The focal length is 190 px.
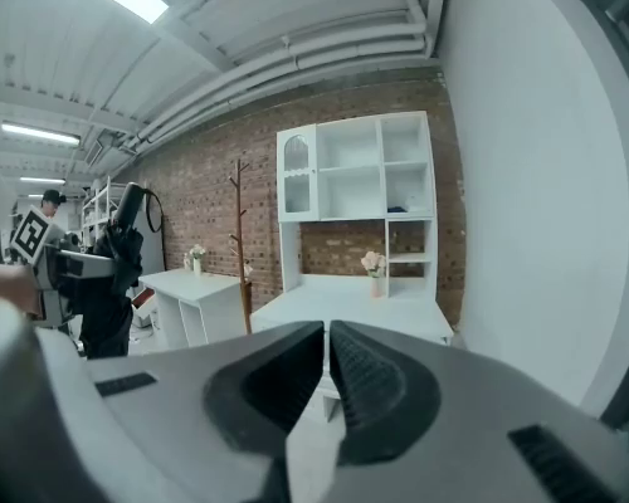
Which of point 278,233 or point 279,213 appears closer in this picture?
point 279,213

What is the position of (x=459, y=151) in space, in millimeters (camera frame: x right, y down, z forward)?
(1102, -737, 1083)

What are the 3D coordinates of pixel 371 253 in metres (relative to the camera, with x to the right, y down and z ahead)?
(0.353, 0.015, 1.139)

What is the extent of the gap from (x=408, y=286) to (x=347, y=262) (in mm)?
496

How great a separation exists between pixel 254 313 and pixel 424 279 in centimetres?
113.6

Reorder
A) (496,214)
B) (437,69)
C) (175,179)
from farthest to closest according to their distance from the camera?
1. (175,179)
2. (437,69)
3. (496,214)

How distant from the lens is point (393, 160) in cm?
120.1

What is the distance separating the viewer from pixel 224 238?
6.364 ft

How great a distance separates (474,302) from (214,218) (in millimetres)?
2494

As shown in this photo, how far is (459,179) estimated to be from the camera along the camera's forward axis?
1.120 meters

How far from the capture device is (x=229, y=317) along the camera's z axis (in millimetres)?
1598

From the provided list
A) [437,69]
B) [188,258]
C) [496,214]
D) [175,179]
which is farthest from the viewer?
[175,179]

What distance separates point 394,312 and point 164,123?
3198 millimetres

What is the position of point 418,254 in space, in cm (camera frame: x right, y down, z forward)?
(70.1, 3.2, 118.2)

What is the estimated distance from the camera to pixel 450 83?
917 mm

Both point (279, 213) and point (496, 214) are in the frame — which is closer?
point (496, 214)

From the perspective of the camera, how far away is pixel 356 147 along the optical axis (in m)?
1.275

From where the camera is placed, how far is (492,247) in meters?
0.822

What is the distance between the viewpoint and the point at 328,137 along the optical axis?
1284 mm

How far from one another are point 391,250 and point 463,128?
1.064 metres

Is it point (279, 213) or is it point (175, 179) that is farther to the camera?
point (175, 179)

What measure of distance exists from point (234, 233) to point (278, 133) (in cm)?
109.9

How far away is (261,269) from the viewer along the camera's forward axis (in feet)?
5.937
